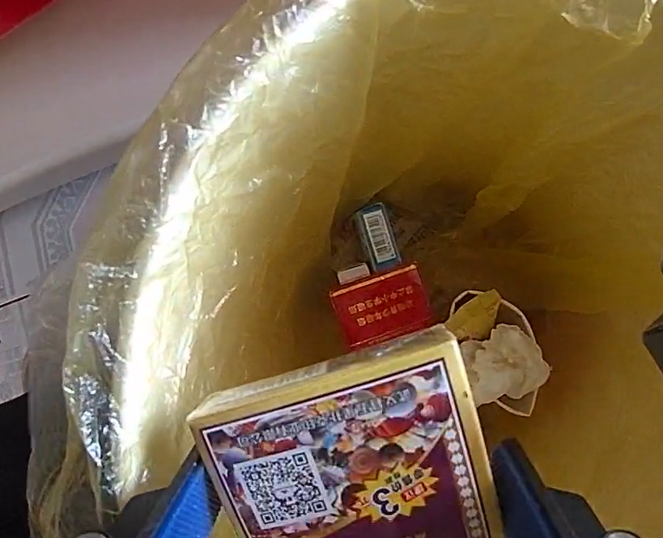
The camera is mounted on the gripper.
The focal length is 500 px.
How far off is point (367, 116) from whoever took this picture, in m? 0.168
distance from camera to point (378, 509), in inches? 3.8
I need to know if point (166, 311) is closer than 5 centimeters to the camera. No
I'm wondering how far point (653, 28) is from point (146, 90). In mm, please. 270
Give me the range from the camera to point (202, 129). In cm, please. 9.3
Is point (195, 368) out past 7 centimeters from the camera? Yes
